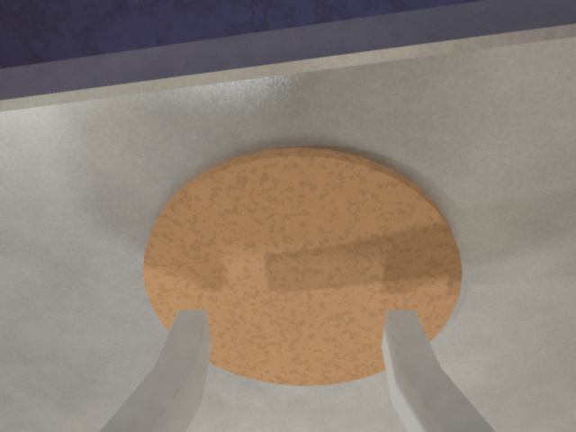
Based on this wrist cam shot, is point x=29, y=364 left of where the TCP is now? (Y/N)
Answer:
Y
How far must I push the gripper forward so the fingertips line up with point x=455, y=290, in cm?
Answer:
around 1.6 centimetres
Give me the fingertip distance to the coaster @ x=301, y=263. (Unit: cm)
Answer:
around 1.9 centimetres
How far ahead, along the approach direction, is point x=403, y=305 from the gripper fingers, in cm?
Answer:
around 1.7 centimetres
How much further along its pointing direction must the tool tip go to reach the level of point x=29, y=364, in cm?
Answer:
around 2.6 centimetres
